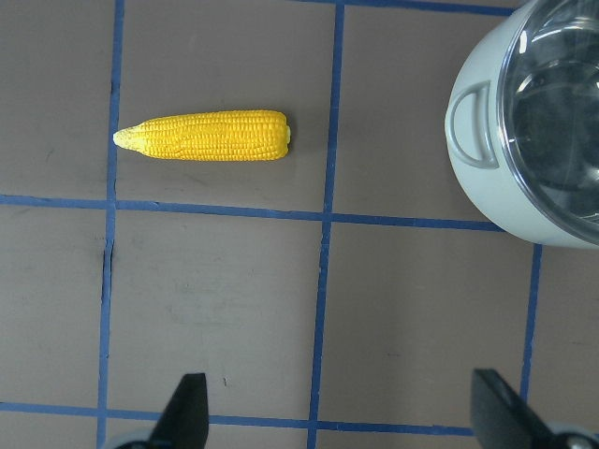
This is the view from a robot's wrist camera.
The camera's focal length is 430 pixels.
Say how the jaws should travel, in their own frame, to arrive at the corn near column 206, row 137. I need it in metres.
Left 0.108 metres / up 0.117 metres / forward 0.286 metres.
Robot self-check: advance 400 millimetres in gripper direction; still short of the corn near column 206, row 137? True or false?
False.
